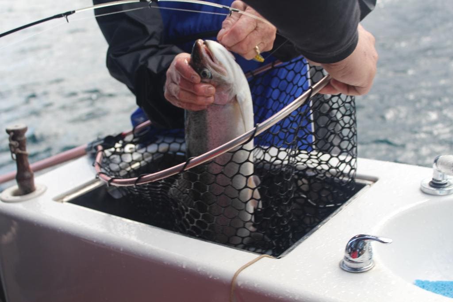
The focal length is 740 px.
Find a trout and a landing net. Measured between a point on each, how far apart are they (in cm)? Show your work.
Trout: pixel (230, 172), depth: about 143.5 cm
Landing net: pixel (226, 179), depth: about 144.5 cm
Offset across the image: about 1.6 cm
Depth offset = 144.5 - 143.5 = 1.0 cm
Total distance = sqrt(offset across the image^2 + depth offset^2) = sqrt(1.6^2 + 1.0^2) = 1.9 cm
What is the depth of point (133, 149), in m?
1.664
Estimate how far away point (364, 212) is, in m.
1.272
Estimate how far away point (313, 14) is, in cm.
92.2
